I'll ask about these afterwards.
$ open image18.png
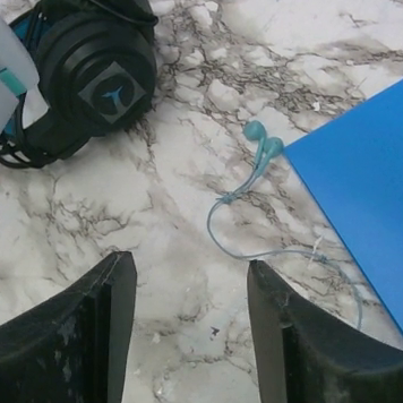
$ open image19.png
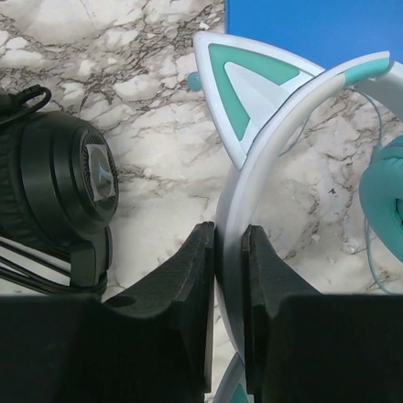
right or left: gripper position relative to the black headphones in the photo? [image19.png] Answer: right
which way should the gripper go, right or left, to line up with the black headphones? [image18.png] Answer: left
